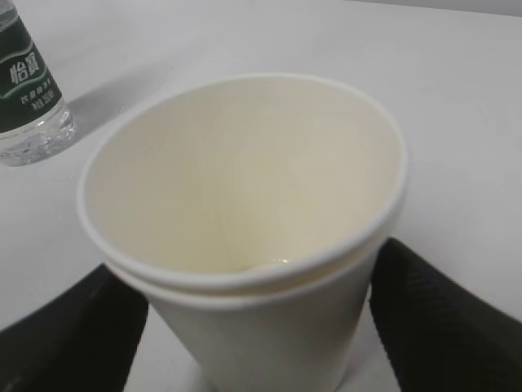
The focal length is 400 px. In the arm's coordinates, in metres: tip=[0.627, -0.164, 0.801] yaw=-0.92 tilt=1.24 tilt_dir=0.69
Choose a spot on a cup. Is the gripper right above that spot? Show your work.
Cup: pixel (245, 205)
Where the gripper would land: (269, 327)
Error right in the picture ≈ -0.004 m
Error up in the picture ≈ 0.024 m
Picture right, in the arm's axes = (cos(yaw), sin(yaw)) = (cos(-0.92), sin(-0.92)) = (0.606, -0.796)
Picture up, in the arm's axes = (-sin(yaw), cos(yaw)) = (0.796, 0.606)
Move = error right · picture right + error up · picture up = -0.004 · (0.606, -0.796) + 0.024 · (0.796, 0.606) = (0.017, 0.018) m
Goal = tip + move = (0.627, -0.164) + (0.017, 0.018) = (0.644, -0.146) m
Length of the move = √(0.017² + 0.018²) = 0.025 m
Lined up (within 0.02 m)? 0.025 ≥ 0.02, so no
